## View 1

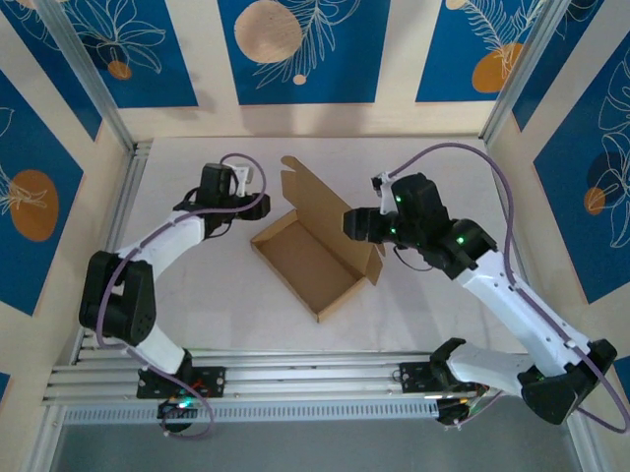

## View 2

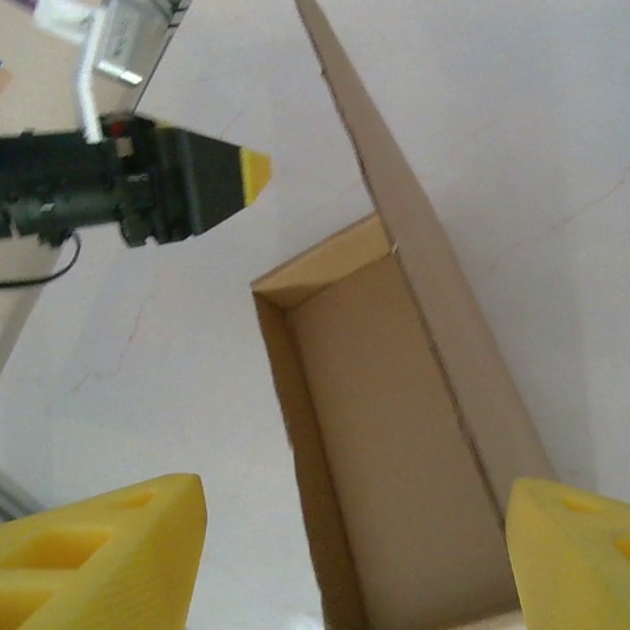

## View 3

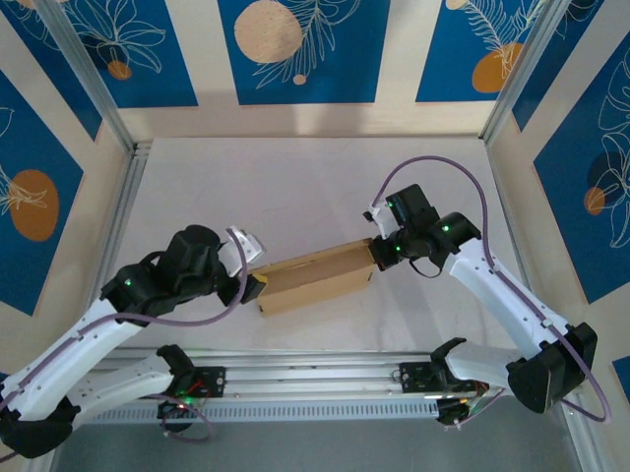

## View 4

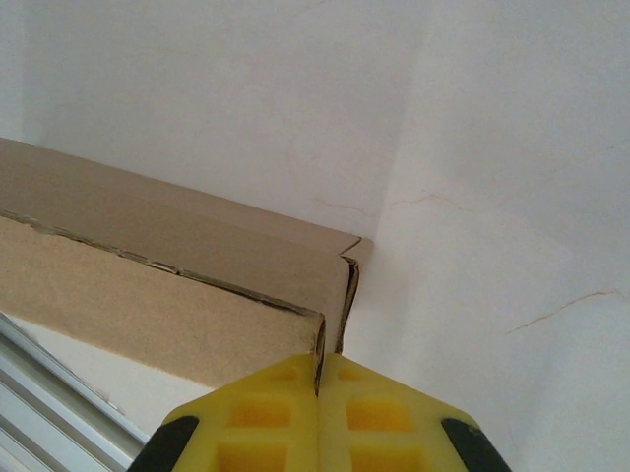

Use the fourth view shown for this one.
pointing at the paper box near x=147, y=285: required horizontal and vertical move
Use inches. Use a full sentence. Aiming the tool tip at the paper box near x=147, y=285 without moving forward requires 2.1 inches left and 0.2 inches up.
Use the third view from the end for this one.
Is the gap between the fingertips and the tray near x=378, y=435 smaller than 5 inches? No
